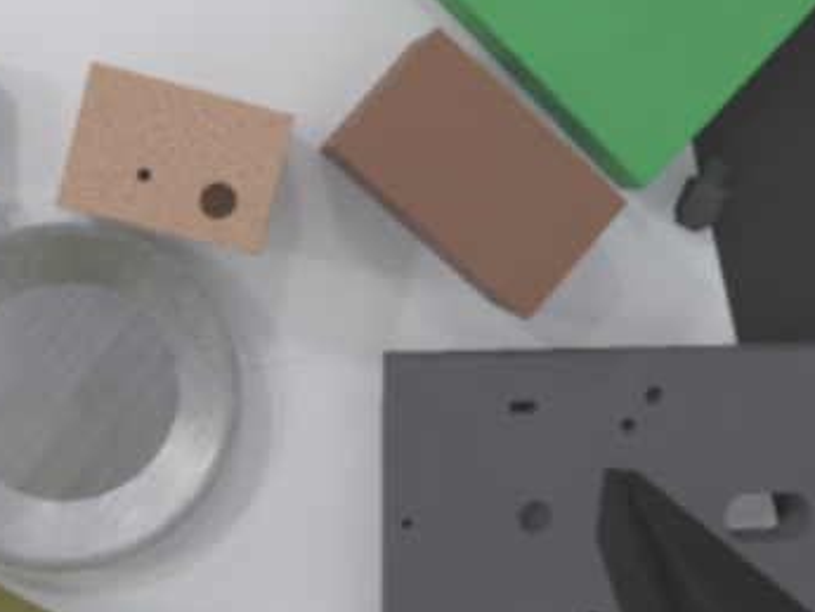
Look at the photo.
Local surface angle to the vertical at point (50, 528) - 64 deg
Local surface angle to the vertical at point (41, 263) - 64 deg
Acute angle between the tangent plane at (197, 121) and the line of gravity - 90 deg
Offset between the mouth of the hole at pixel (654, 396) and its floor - 0.6 cm
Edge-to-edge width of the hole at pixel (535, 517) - 1.4 cm
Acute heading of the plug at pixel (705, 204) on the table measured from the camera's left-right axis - 65 deg
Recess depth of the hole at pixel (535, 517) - 0.6 cm
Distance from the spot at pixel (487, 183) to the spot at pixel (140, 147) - 12.6 cm
